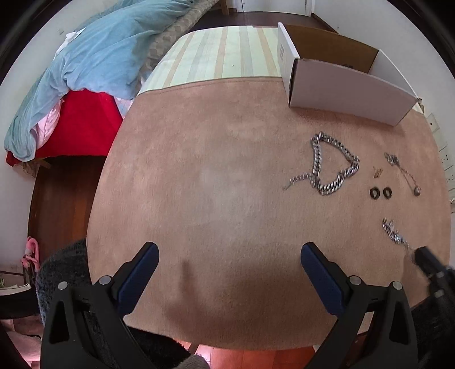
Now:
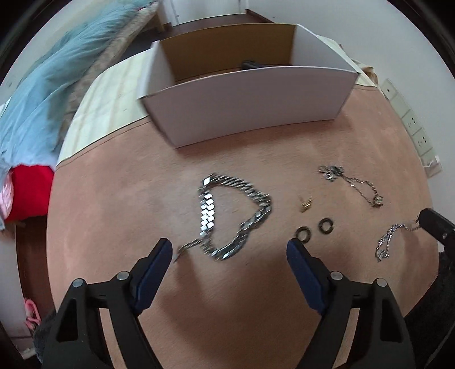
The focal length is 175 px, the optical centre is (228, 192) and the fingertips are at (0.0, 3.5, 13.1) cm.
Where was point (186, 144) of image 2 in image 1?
[299, 106]
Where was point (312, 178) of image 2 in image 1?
[380, 159]
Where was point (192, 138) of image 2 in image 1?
[306, 103]
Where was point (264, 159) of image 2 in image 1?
[352, 135]
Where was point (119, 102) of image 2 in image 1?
[223, 58]
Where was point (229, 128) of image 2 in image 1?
[333, 105]
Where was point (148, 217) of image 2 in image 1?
[265, 149]
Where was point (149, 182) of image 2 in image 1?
[266, 123]
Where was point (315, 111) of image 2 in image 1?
[385, 116]
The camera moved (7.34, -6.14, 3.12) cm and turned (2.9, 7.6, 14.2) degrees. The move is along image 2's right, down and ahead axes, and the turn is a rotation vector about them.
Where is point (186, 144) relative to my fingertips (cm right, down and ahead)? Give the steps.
Same point in image 1: (299, 106)
Lens distortion: too large to triangulate
Estimated depth ≈ 15.7 cm
Right of the camera ≈ -4.0 cm
Down from the camera ≈ -4.6 cm
From the fingertips = (right, down, depth) − fingertips = (-4.0, -4.6, 15.7) − (0.0, 3.5, 13.1) = (-4.0, -8.1, 2.6) cm
Is that point where the fingertips would close? no
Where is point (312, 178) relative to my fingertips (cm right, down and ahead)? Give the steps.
Same point in image 1: (380, 159)
Lens distortion: too large to triangulate
Estimated depth ≈ 14.0 cm
Right of the camera ≈ 7.3 cm
Down from the camera ≈ -1.2 cm
From the fingertips = (right, down, depth) − fingertips = (7.3, -1.2, 14.0) − (0.0, 3.5, 13.1) = (7.3, -4.7, 0.9) cm
Is that point where the fingertips would close? no
